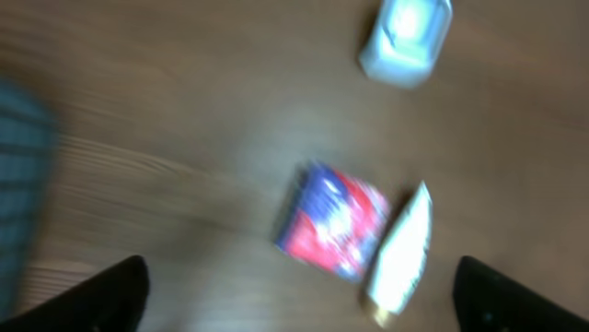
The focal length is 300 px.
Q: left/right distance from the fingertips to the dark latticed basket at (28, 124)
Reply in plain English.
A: The lateral shift required before the jaws line up with the dark latticed basket at (28, 124) is 30.2 cm to the left.
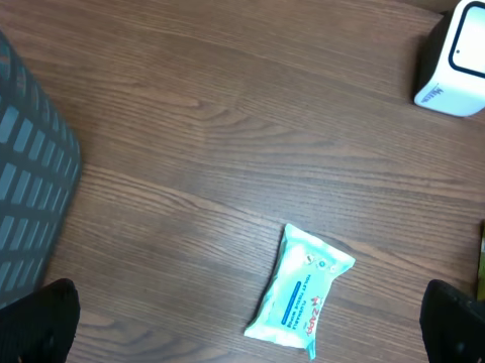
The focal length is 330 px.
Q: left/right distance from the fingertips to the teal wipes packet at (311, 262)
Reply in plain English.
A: The lateral shift required before the jaws line up with the teal wipes packet at (311, 262) is 7.5 cm to the right.
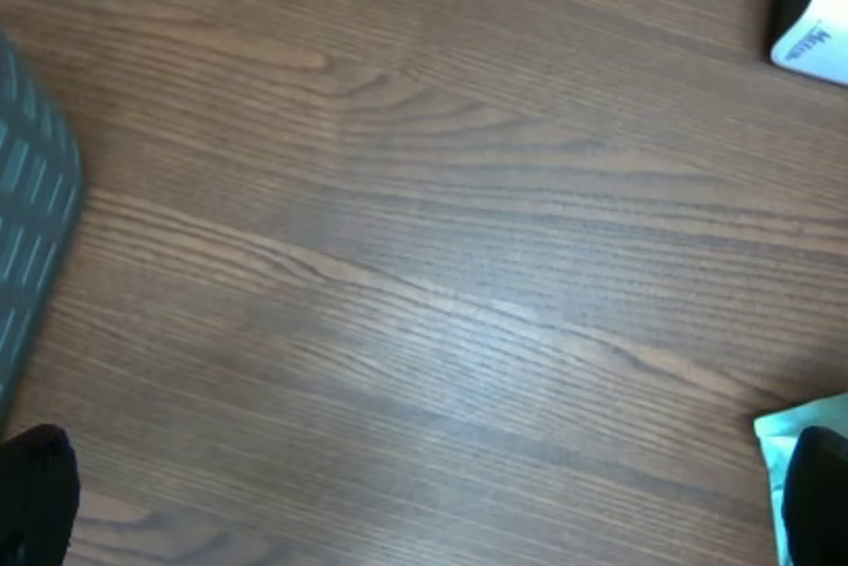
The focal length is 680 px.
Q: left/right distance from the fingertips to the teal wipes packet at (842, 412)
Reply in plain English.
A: The lateral shift required before the jaws line up with the teal wipes packet at (842, 412) is 25.5 cm to the right.
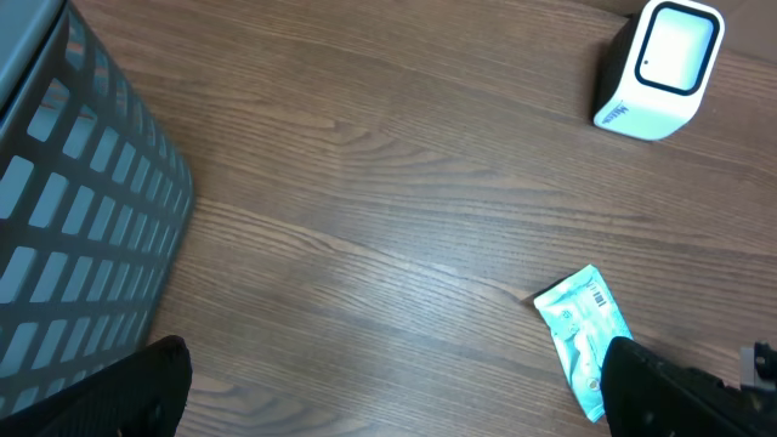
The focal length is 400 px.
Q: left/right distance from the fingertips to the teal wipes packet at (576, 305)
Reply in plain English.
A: The lateral shift required before the jaws line up with the teal wipes packet at (576, 305) is 19.1 cm to the right.
